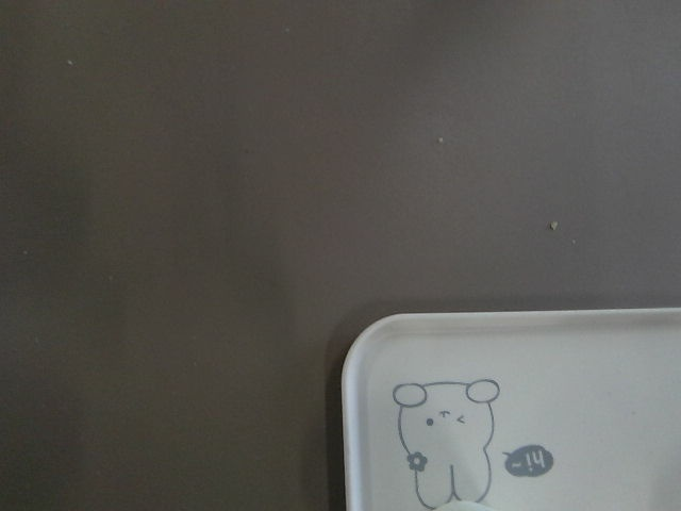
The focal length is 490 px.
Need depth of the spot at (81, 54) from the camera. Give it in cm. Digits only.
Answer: 25.9
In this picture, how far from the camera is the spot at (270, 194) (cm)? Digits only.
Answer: 26.7
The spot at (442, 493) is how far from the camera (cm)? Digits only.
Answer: 25.8
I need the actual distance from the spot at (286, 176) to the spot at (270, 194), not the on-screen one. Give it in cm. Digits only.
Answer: 1.4
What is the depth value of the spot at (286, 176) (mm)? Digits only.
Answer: 270
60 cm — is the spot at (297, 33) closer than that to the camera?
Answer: yes
